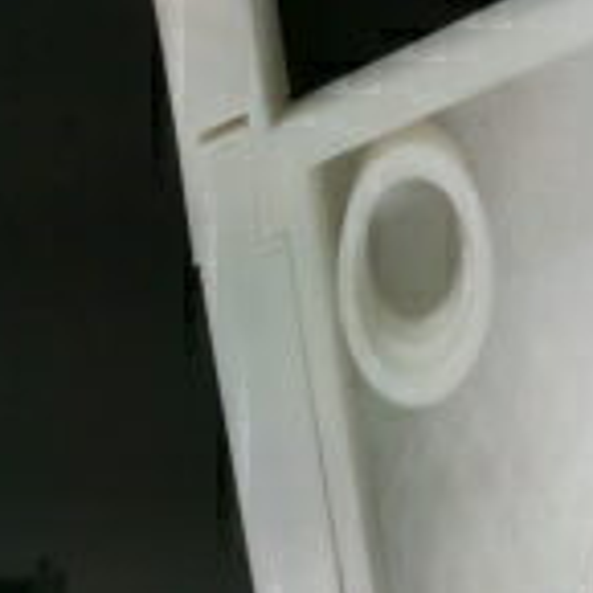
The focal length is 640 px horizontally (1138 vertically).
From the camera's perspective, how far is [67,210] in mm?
180

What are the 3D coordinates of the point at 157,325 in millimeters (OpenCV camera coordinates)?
(-39, 5, 182)

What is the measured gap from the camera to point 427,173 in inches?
5.44

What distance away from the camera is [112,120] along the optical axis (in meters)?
0.174

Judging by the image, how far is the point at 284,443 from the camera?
15.0 centimetres

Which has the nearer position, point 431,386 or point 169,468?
point 431,386

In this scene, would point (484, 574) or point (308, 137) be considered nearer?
point (308, 137)

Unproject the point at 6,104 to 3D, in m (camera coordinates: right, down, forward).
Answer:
(-0.080, -0.030, 0.177)

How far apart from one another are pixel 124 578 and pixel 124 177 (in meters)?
0.070

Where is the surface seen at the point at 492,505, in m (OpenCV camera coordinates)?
(0.053, 0.031, 0.174)

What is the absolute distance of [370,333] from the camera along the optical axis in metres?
0.149

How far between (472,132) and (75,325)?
11.3cm

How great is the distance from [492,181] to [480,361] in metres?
0.027

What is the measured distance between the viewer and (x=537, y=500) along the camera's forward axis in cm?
17.3

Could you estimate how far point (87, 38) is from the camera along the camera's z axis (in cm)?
17.1

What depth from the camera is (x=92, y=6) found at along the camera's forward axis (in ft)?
0.556

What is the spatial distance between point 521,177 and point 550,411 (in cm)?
3.6

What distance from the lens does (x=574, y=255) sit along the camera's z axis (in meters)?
0.161

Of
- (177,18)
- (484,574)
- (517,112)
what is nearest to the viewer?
(177,18)

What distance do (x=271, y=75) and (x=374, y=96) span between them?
2.4 cm

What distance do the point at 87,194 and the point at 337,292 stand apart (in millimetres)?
76

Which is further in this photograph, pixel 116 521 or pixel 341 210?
pixel 116 521

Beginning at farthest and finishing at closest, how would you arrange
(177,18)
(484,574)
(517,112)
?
(484,574), (517,112), (177,18)
